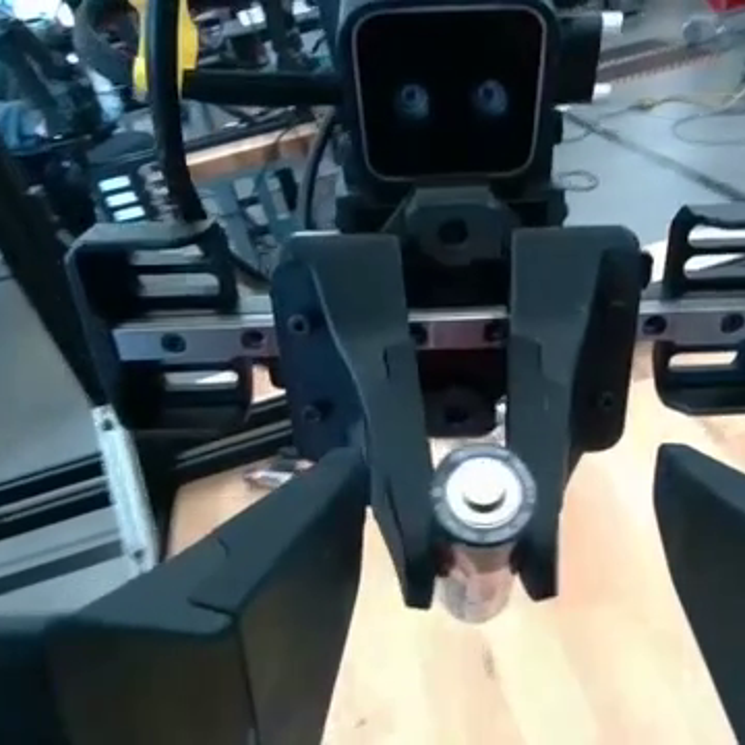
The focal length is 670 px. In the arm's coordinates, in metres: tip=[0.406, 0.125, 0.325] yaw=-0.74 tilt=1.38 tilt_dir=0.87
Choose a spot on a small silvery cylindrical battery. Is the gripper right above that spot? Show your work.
Small silvery cylindrical battery: at (485, 493)
Where the gripper would land: (517, 496)
Gap right in the picture ~ -0.002 m
Gap up in the picture ~ -0.017 m
Picture right, in the arm's axes = (cos(yaw), sin(yaw)) = (cos(-0.74), sin(-0.74)) = (0.738, -0.674)
Picture up, in the arm's axes = (-sin(yaw), cos(yaw)) = (0.674, 0.738)
Move = gap right * picture right + gap up * picture up = -0.002 * (0.738, -0.674) + (-0.017) * (0.674, 0.738) = (-0.013, -0.011) m
Target = tip + move = (0.406, 0.125) + (-0.013, -0.011) = (0.393, 0.114) m
Distance to move = sqrt((-0.013)**2 + (-0.011)**2) = 0.017 m
Lined up (within 0.02 m)? 0.017 < 0.02, so yes
